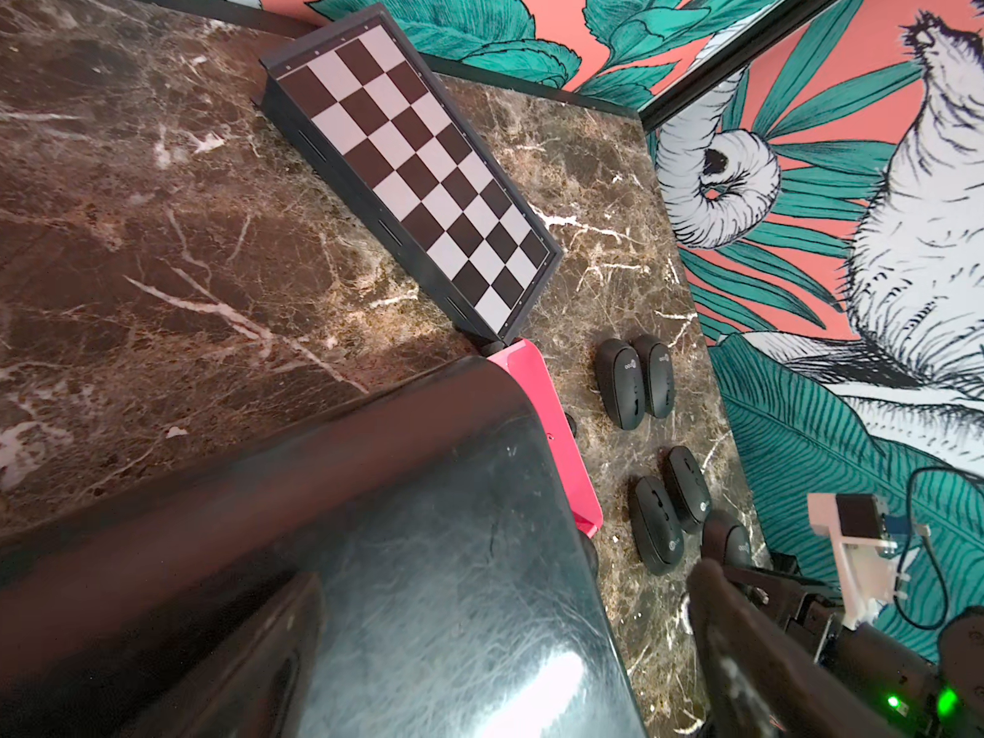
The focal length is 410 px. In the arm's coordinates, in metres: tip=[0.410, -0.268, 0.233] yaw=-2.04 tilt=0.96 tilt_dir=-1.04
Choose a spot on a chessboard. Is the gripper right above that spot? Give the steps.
Chessboard: at (351, 75)
Going straight down, the gripper lands at: (439, 572)
Error right in the image ~ -0.010 m
Error up in the image ~ 0.293 m
Image right, in the arm's axes = (cos(yaw), sin(yaw)) = (cos(-2.04), sin(-2.04)) = (-0.452, -0.892)
Image up, in the arm's axes = (-sin(yaw), cos(yaw)) = (0.892, -0.452)
Move = error right * image right + error up * image up = -0.010 * (-0.452, -0.892) + 0.293 * (0.892, -0.452) = (0.266, -0.124) m
New position = tip + move = (0.410, -0.268) + (0.266, -0.124) = (0.676, -0.392) m
Length of the move = sqrt(0.266**2 + (-0.124)**2) = 0.293 m
Lined up (within 0.02 m)? 0.293 >= 0.02, so no
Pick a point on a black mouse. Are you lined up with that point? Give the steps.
Black mouse: at (650, 508)
Going straight down, the gripper lands at: (439, 572)
Error right in the image ~ 0.336 m
Error up in the image ~ 0.003 m
Image right, in the arm's axes = (cos(yaw), sin(yaw)) = (cos(-2.04), sin(-2.04)) = (-0.452, -0.892)
Image up, in the arm's axes = (-sin(yaw), cos(yaw)) = (0.892, -0.452)
Move = error right * image right + error up * image up = 0.336 * (-0.452, -0.892) + 0.003 * (0.892, -0.452) = (-0.149, -0.301) m
New position = tip + move = (0.410, -0.268) + (-0.149, -0.301) = (0.261, -0.569) m
Length of the move = sqrt((-0.149)**2 + (-0.301)**2) = 0.336 m
Lined up (within 0.02 m)? 0.336 >= 0.02, so no
